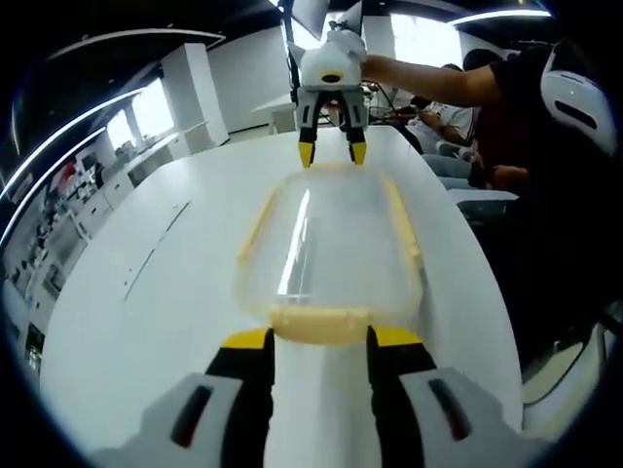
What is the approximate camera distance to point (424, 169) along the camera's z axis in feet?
1.290

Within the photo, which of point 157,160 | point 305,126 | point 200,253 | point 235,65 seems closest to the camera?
point 305,126

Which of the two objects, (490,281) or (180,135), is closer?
(490,281)

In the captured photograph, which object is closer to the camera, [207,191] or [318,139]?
[207,191]

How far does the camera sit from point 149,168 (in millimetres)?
2259

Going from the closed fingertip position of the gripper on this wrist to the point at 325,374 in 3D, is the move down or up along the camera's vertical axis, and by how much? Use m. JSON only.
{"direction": "down", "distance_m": 0.077}

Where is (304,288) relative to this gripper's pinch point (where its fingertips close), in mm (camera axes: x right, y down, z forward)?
(-9, 3, 72)

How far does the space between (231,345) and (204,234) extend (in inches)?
11.80

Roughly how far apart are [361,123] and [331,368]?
0.294m

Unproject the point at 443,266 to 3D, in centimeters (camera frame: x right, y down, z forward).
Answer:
(15.6, 4.1, 21.5)

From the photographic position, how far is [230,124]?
4219 millimetres

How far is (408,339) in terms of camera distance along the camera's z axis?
8.3 cm

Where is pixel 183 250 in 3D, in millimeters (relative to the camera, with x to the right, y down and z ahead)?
(-234, 30, 309)

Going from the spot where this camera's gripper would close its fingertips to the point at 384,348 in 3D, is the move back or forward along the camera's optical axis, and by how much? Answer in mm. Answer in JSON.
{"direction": "back", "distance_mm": 45}

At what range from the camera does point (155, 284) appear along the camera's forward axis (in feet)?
0.842

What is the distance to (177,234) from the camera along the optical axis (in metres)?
0.347

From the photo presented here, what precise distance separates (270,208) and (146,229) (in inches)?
16.33

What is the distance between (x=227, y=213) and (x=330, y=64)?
1.011 ft

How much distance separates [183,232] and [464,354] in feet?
1.557

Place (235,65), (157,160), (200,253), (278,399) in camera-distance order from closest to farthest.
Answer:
(278,399), (200,253), (157,160), (235,65)

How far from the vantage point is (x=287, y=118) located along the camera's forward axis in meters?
2.244

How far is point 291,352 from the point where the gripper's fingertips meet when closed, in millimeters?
83

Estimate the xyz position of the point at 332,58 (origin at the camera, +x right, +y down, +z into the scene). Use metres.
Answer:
(0.019, -0.201, 0.174)

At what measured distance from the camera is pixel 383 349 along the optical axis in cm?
7.8

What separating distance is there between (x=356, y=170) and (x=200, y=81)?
178.30 inches

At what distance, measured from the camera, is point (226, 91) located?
12.018 feet

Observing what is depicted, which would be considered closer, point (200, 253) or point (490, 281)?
point (490, 281)
